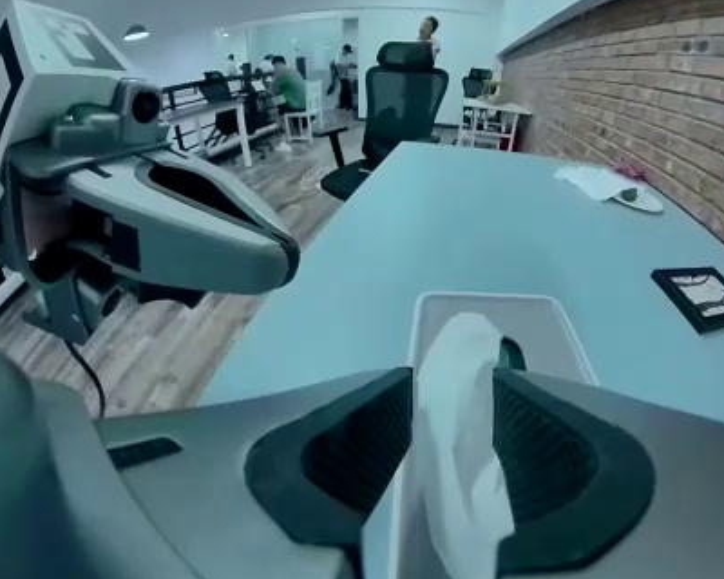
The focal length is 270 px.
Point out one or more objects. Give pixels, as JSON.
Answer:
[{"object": "white tissue", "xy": [460, 453]}]

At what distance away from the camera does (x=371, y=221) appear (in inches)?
16.42

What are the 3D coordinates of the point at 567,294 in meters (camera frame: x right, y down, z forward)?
(0.229, 0.014, 0.255)

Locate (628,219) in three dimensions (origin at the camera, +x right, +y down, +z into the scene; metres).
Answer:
(0.502, -0.116, 0.347)

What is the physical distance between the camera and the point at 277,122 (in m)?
3.54

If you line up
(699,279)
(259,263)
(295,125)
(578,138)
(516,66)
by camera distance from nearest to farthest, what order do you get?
(259,263) < (699,279) < (578,138) < (516,66) < (295,125)

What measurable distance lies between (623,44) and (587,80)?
1.127 feet

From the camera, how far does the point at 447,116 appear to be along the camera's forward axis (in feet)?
12.32

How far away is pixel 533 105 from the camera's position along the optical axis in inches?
63.52

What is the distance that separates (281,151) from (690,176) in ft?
12.24

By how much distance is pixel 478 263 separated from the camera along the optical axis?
0.32m

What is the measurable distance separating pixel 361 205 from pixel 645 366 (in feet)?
1.49

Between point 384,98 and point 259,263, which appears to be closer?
point 259,263

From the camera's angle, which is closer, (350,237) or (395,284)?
(395,284)

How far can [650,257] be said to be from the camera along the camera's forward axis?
0.27 meters

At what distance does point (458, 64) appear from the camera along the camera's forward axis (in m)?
3.17

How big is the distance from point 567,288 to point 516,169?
0.46 metres

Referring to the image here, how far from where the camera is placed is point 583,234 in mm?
332
